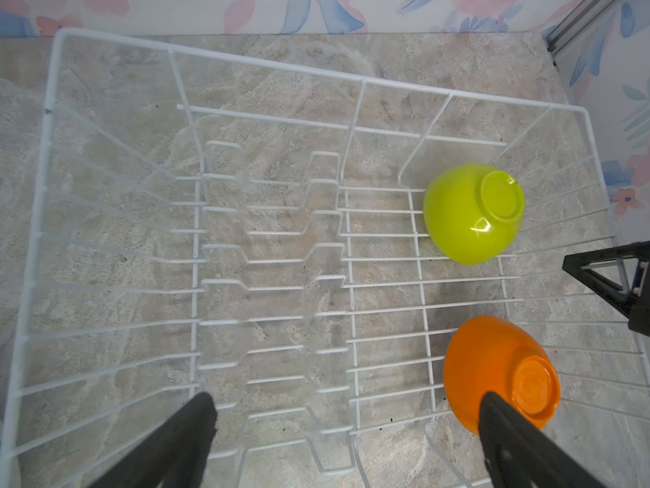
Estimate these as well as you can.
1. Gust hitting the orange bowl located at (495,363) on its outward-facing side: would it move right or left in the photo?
Left.
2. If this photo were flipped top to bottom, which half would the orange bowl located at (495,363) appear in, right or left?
Right.
